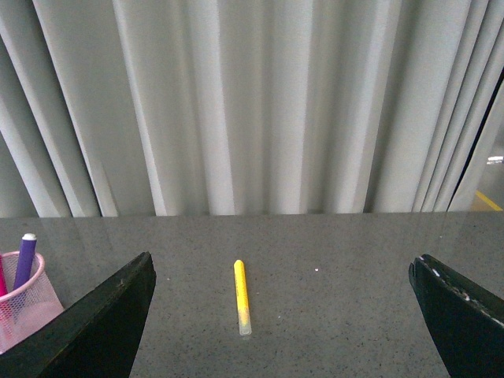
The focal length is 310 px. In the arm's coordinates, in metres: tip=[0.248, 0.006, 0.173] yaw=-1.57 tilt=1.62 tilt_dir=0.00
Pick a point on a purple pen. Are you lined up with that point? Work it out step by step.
Purple pen: pixel (27, 248)
Spot straight below the gripper: below the image
Error right in the image: about -0.292 m
Error up in the image: about 0.231 m
Image right, in the arm's axes = (cos(yaw), sin(yaw)) = (cos(-1.57), sin(-1.57)) = (0.001, -1.000)
Image up, in the arm's axes = (-sin(yaw), cos(yaw)) = (1.000, 0.001)
Move = error right * image right + error up * image up = -0.292 * (0.001, -1.000) + 0.231 * (1.000, 0.001) = (0.231, 0.292) m
Goal = tip + move = (0.248, 0.006) + (0.231, 0.292) = (0.479, 0.298) m
Distance to move = sqrt(0.231^2 + 0.292^2) = 0.372 m
Lined up (within 0.02 m)? 0.372 >= 0.02, so no
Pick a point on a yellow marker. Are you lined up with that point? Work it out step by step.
Yellow marker: pixel (240, 283)
Spot straight below the gripper: below the image
Error right in the image: about -0.034 m
Error up in the image: about 0.280 m
Image right, in the arm's axes = (cos(yaw), sin(yaw)) = (cos(-1.57), sin(-1.57)) = (0.001, -1.000)
Image up, in the arm's axes = (-sin(yaw), cos(yaw)) = (1.000, 0.001)
Move = error right * image right + error up * image up = -0.034 * (0.001, -1.000) + 0.280 * (1.000, 0.001) = (0.280, 0.034) m
Goal = tip + move = (0.248, 0.006) + (0.280, 0.034) = (0.528, 0.040) m
Distance to move = sqrt(0.280^2 + 0.034^2) = 0.282 m
Lined up (within 0.02 m)? 0.282 >= 0.02, so no
